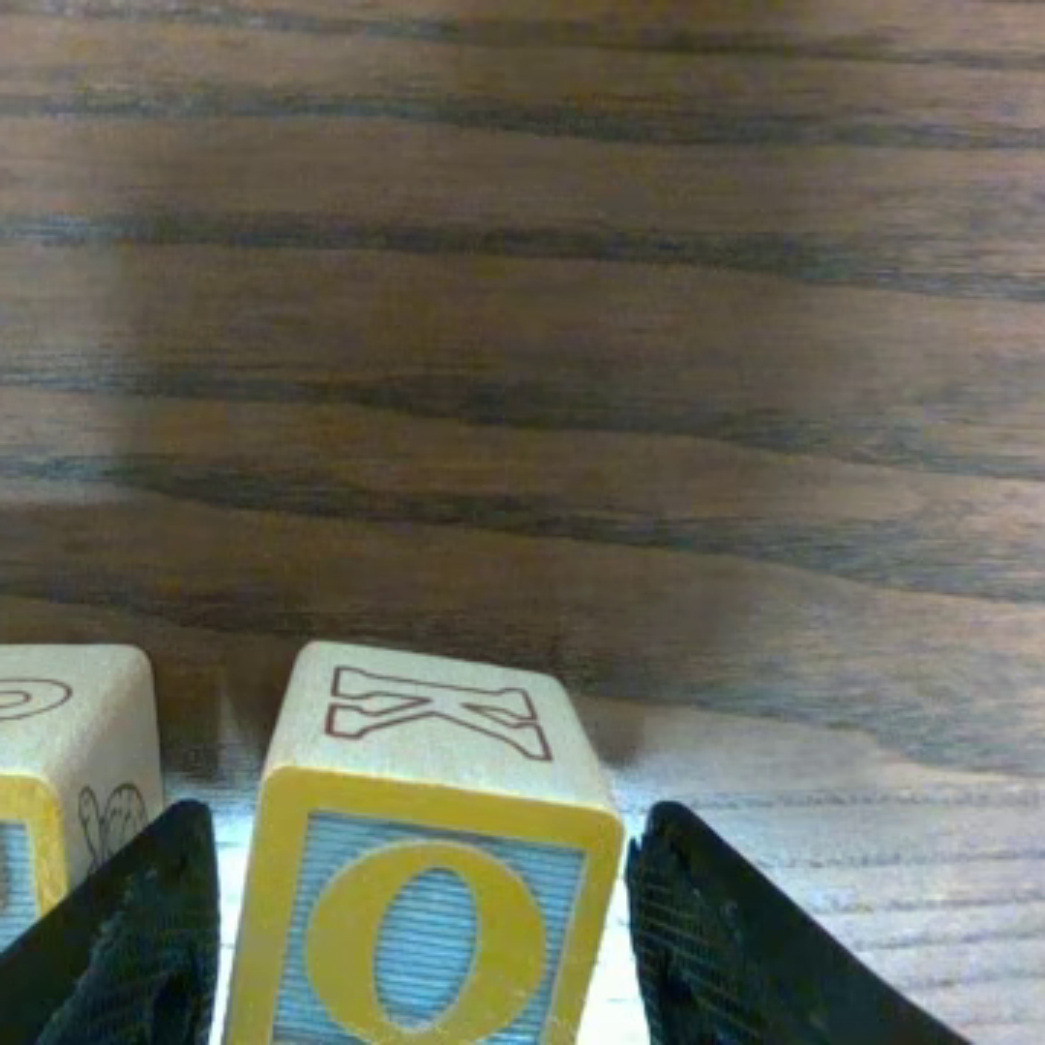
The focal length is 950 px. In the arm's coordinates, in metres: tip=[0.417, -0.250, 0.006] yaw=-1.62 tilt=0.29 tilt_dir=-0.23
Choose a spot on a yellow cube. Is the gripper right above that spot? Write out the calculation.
Yellow cube: pixel (442, 828)
Going straight down, the gripper lands at: (409, 857)
Gap right in the picture ≈ 0.002 m
Gap up in the picture ≈ 0.013 m
Picture right, in the arm's axes = (cos(yaw), sin(yaw)) = (cos(-1.62), sin(-1.62)) = (-0.049, -0.999)
Picture up, in the arm's axes = (-sin(yaw), cos(yaw)) = (0.999, -0.049)
Move = gap right × picture right + gap up × picture up = 0.002 × (-0.049, -0.999) + 0.013 × (0.999, -0.049) = (0.013, -0.003) m
Goal = tip + move = (0.417, -0.250) + (0.013, -0.003) = (0.430, -0.253) m
Length of the move = √(0.013² + (-0.003)²) = 0.013 m
Lined up (within 0.02 m)? 0.013 < 0.02, so yes
